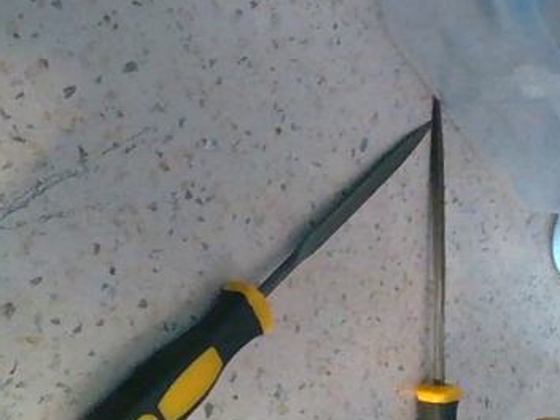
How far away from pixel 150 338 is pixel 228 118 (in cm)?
6.6

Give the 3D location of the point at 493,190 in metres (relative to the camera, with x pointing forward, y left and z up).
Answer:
(0.285, -0.093, 0.009)

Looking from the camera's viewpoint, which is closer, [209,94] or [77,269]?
[77,269]

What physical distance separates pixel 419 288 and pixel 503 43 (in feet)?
0.31

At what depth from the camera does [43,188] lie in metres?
0.14

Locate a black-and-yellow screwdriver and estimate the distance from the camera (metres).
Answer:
(186, 384), 0.150 metres

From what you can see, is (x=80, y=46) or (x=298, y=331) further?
(x=298, y=331)

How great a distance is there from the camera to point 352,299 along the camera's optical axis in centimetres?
21.8

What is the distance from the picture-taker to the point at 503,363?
0.29 metres

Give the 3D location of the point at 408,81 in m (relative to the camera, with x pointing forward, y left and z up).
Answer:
(0.240, -0.047, 0.048)

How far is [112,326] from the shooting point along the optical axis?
15.2 cm

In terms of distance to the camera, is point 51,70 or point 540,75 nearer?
point 51,70

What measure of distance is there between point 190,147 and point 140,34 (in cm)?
3.3

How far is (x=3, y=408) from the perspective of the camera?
0.13 metres

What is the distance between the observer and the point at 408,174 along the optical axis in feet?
0.79

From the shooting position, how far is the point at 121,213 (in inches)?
6.09

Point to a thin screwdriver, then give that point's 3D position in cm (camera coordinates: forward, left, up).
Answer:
(436, 320), at (25.0, -6.0, -4.3)

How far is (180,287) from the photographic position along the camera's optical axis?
167 mm

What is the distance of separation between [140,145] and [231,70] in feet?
0.13
